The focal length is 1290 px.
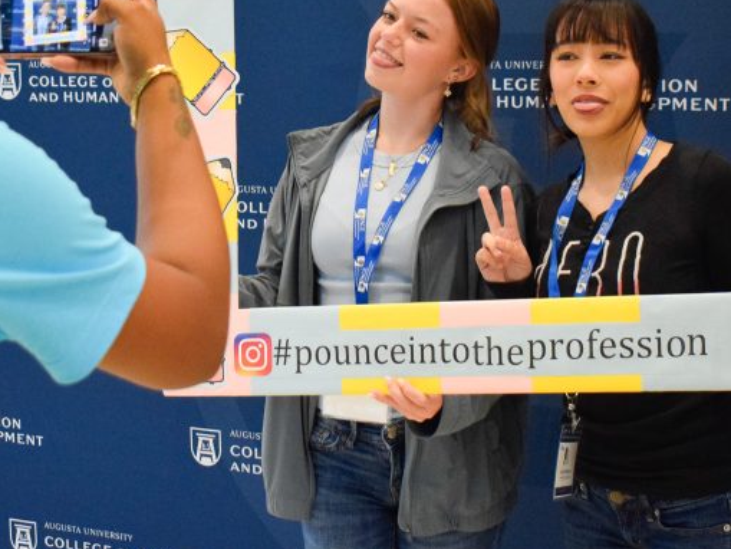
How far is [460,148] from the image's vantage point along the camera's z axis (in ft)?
8.75

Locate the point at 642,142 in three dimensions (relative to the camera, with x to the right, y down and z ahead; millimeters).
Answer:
(532, -254, 2505)

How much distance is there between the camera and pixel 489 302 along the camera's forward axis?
2485 millimetres

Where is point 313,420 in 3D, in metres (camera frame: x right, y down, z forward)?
(-0.11, 0.31, 2.74)

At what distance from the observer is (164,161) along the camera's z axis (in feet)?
4.33

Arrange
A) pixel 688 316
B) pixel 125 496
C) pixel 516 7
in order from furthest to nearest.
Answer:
pixel 125 496 > pixel 516 7 > pixel 688 316

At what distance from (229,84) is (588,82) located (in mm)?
747

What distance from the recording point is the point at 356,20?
3336mm

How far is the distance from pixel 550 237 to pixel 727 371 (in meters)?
0.42

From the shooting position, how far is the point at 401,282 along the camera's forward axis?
2.63m

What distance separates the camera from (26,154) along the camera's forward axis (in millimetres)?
1110

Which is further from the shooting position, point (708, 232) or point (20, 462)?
point (20, 462)

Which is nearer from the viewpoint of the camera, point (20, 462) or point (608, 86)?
point (608, 86)

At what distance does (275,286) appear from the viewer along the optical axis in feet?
9.13

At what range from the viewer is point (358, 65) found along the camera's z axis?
336cm

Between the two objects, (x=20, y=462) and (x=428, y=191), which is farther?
(x=20, y=462)

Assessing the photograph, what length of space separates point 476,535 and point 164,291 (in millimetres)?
1595

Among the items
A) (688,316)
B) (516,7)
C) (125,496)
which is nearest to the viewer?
(688,316)

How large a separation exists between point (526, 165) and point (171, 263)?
206 cm

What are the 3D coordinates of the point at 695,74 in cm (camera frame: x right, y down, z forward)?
(75, -46, 298)

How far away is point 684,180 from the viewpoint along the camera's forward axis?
245 centimetres

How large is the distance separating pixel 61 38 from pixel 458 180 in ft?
3.28

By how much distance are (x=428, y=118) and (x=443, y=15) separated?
22 cm
